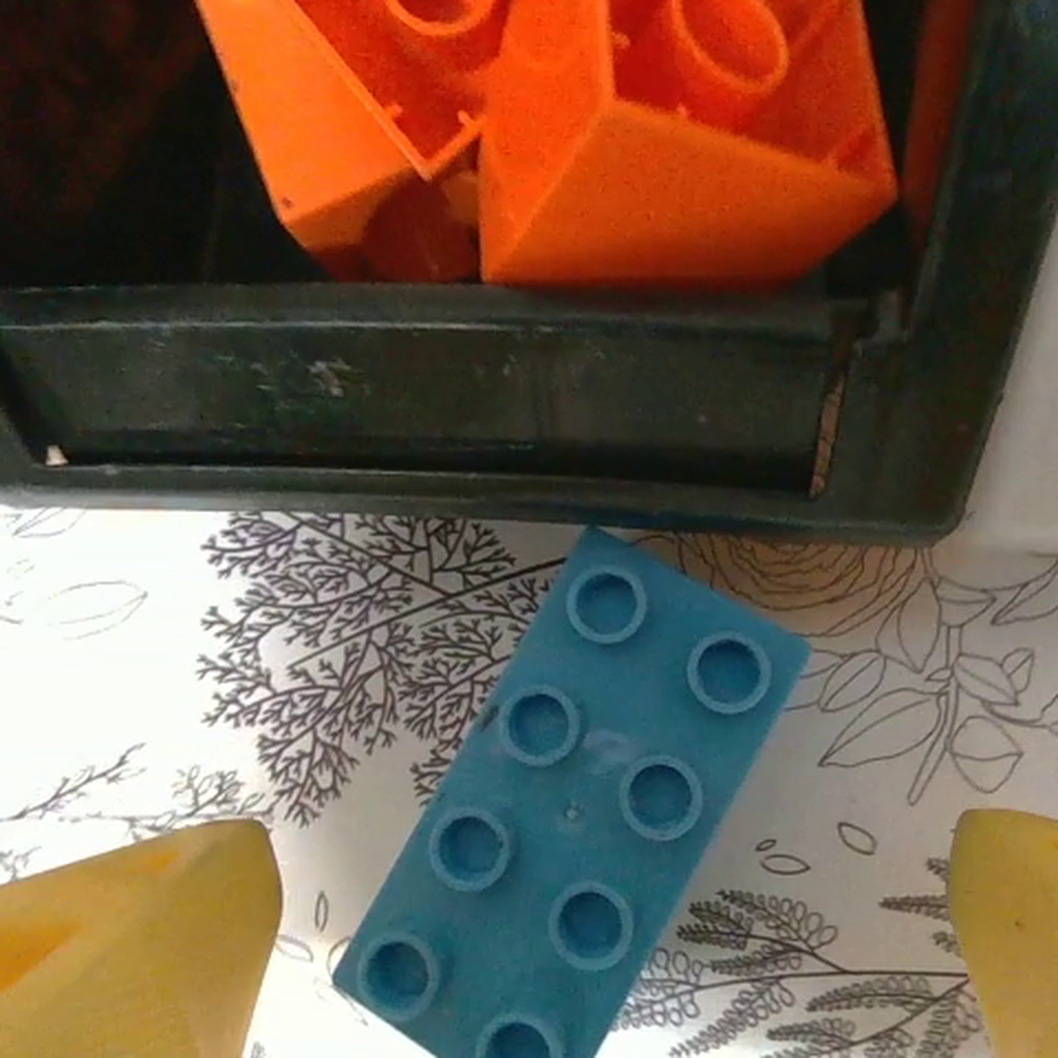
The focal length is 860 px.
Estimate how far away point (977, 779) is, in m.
0.115
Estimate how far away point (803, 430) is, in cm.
8.6
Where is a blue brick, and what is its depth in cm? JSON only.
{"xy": [521, 913], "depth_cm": 9.8}
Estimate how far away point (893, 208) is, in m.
0.077
